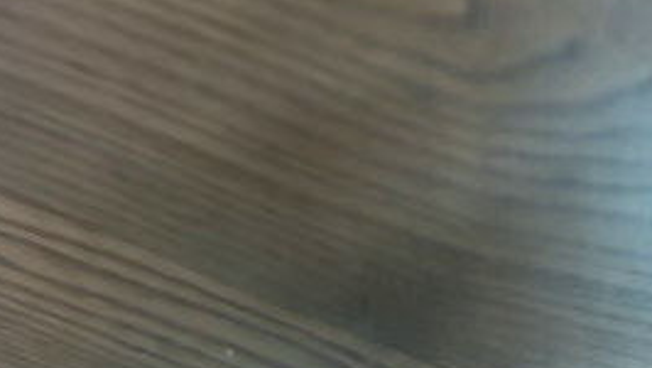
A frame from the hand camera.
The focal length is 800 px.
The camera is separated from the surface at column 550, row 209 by 0.262 m.
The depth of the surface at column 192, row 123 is 0.287 m.
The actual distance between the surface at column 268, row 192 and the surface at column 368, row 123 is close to 0.042 m.
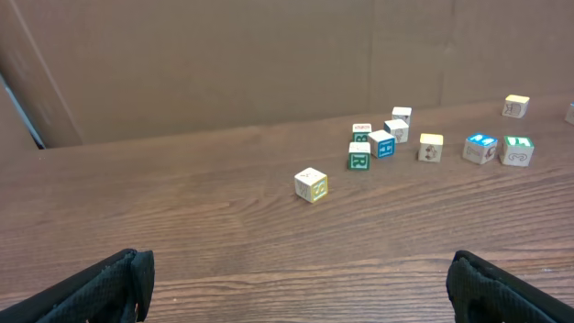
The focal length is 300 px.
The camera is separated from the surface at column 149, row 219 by 0.393 m.
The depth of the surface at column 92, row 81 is 0.619 m.
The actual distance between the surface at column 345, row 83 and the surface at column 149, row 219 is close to 0.431 m.
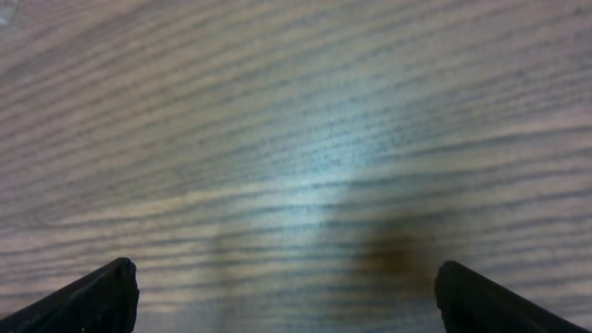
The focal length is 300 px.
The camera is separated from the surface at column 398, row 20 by 0.143 m.
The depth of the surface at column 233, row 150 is 0.150 m.
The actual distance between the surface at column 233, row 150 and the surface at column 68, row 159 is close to 0.098 m.
